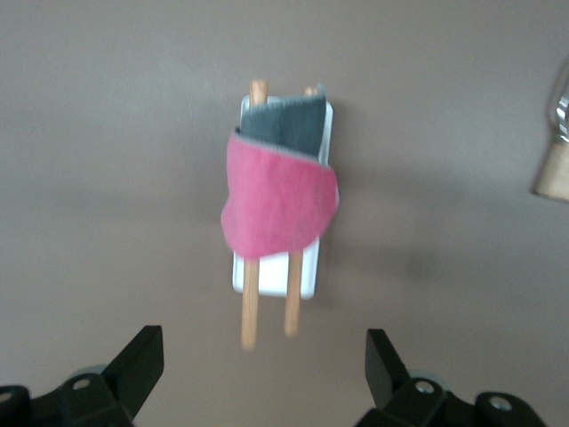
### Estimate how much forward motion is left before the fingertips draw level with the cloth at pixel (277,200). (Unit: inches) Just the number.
5.4

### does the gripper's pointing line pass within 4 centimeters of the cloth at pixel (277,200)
No

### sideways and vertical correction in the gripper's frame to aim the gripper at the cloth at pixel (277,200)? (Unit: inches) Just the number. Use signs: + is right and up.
0.1, 2.6

